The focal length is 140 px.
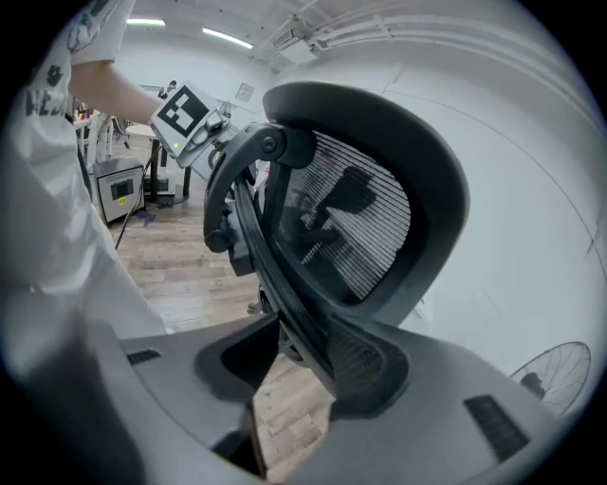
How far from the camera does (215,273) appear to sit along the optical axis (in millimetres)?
1020

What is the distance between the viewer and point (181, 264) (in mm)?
895

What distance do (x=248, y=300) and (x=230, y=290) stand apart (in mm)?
160

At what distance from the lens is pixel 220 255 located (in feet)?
3.834

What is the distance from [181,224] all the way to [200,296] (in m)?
0.805

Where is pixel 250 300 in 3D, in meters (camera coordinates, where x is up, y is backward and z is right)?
(-0.462, -1.021, -0.420)

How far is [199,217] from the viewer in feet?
4.428

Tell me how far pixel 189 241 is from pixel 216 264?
36.1 cm

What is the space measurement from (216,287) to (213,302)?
0.125 meters

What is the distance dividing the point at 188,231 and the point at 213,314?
846mm

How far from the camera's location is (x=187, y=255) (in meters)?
0.977

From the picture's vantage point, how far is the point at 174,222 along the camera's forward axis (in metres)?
1.117

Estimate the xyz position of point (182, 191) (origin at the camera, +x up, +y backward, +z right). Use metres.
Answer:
(0.637, -1.433, -1.563)

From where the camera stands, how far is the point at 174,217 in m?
1.153

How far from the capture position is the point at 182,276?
0.841 metres

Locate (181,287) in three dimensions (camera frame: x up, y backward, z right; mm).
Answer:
(-322, -785, -862)

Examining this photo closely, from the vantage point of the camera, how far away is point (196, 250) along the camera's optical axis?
1060mm
